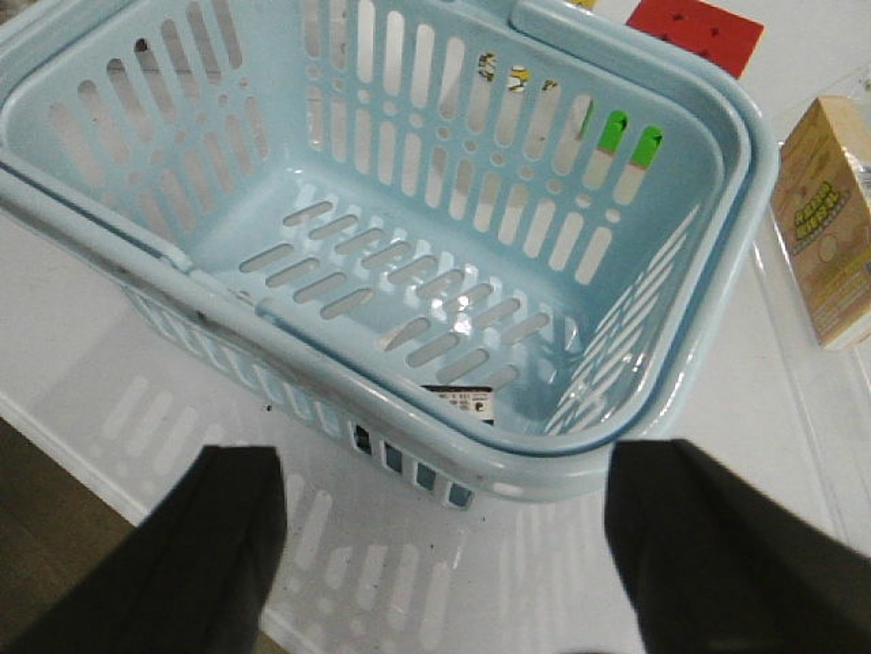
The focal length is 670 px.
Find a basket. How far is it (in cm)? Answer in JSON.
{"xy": [364, 200], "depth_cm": 48.4}
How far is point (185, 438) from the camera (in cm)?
39.5
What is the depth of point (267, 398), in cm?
40.4
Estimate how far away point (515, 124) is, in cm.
39.3
